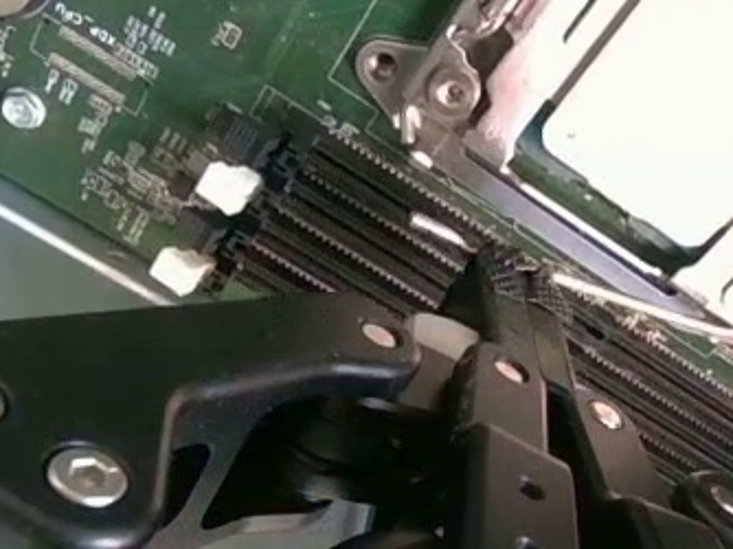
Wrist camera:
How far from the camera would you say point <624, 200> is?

About 16 centimetres from the camera.

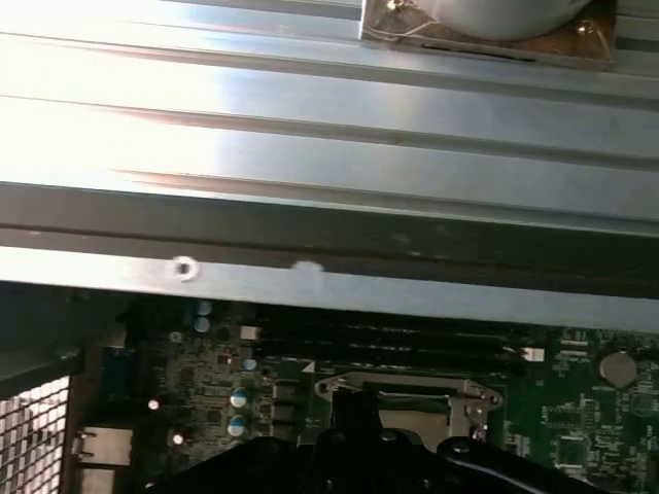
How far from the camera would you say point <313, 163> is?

About 26 centimetres from the camera.

